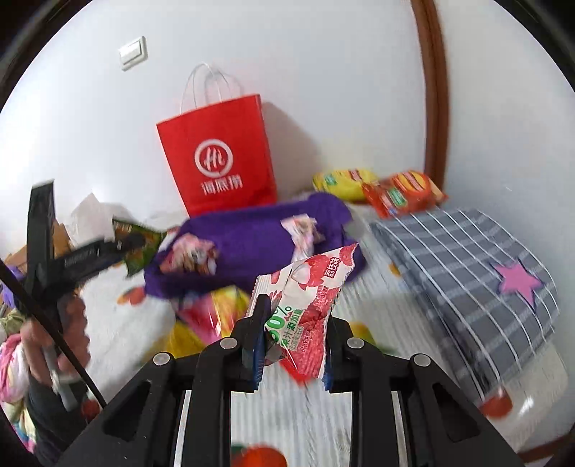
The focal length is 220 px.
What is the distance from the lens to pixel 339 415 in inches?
6.41

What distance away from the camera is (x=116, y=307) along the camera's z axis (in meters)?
0.311

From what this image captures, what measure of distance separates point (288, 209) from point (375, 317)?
289 mm

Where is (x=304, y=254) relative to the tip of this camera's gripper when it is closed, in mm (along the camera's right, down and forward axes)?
(18, -23, 205)

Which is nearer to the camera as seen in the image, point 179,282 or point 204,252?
point 179,282

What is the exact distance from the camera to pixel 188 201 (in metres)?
0.495

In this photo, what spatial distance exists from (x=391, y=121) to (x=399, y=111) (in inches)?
1.70

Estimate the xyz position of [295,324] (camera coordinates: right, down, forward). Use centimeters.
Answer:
(0.2, 3.6, 9.7)

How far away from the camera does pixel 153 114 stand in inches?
17.14

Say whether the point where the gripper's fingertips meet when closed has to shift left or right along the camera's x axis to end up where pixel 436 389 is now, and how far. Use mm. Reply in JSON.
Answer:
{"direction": "right", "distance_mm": 48}

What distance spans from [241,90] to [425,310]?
58.4cm

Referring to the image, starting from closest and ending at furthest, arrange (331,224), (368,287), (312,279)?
1. (312,279)
2. (368,287)
3. (331,224)

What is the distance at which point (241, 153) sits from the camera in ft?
1.417

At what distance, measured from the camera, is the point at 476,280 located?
8.89 inches

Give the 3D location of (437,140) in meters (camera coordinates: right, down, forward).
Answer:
(0.427, -0.306, 0.493)

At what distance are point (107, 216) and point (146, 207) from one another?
0.479 ft

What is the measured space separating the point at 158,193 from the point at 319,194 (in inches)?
19.21

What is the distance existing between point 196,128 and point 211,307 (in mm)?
363

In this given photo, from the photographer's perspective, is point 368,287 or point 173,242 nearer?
point 368,287

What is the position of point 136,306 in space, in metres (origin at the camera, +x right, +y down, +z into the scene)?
(-0.275, 0.109, 0.309)

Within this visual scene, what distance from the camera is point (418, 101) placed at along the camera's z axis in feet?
1.510

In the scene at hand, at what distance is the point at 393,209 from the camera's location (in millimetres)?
407

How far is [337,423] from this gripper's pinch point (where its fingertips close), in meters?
0.141

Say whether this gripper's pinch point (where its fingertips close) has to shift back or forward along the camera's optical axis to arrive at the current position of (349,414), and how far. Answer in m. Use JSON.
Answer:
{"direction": "forward", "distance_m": 0.033}

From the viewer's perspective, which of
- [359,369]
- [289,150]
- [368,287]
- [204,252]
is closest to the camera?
[359,369]

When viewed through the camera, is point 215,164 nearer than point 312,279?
No

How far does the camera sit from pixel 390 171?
0.600m
